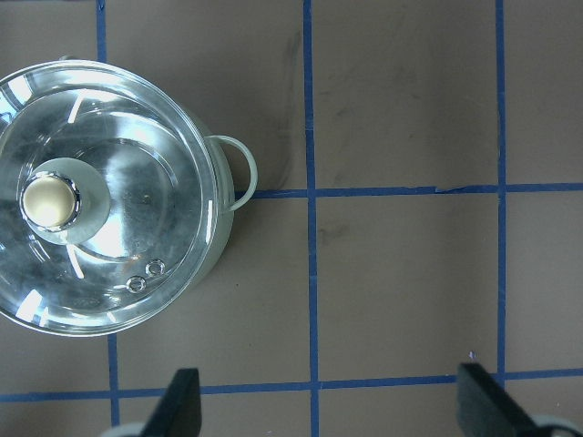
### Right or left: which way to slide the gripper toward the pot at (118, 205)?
Hmm, left.

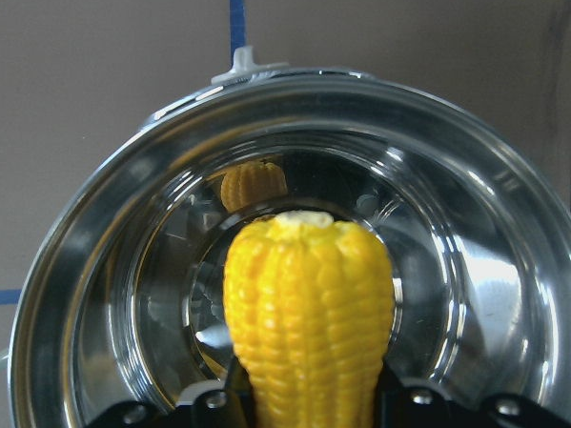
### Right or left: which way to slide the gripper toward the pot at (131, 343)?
Hmm, left.

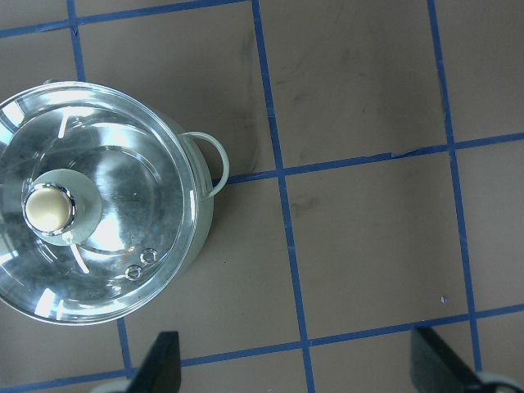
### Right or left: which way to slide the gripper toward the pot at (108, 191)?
Hmm, left.

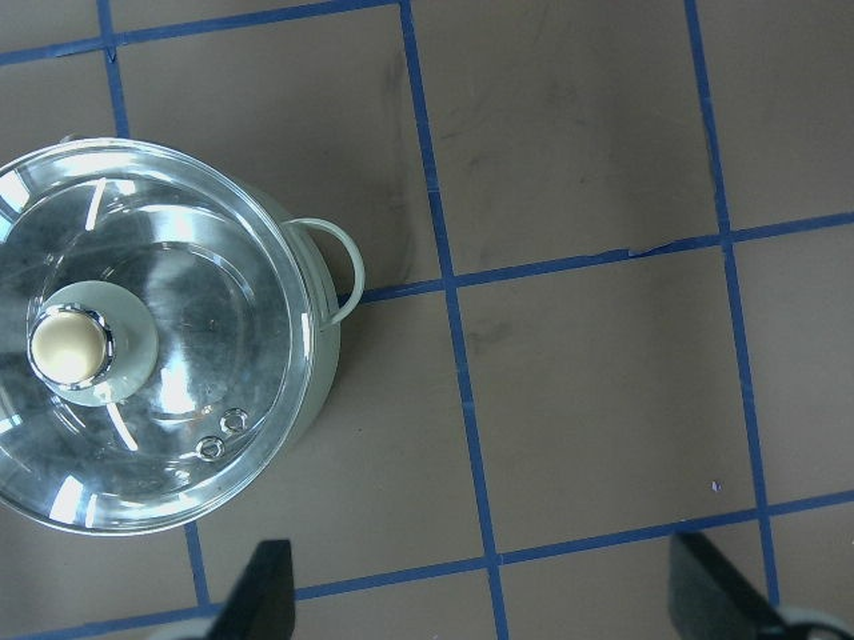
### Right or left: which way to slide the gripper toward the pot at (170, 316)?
Hmm, left.

